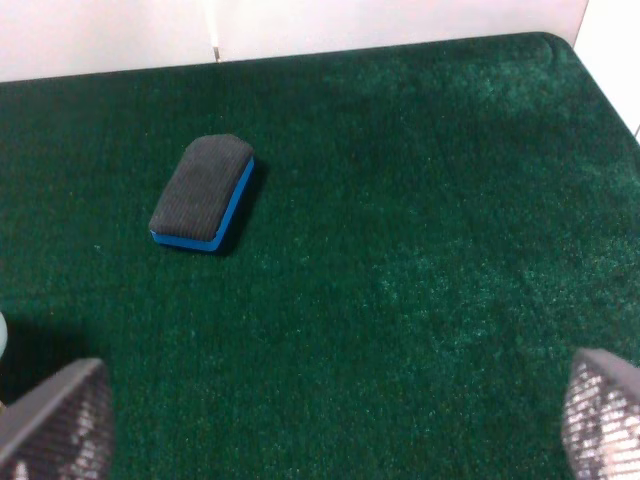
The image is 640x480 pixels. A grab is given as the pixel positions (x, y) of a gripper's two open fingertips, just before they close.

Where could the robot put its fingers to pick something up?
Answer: [[159, 186], [258, 199]]

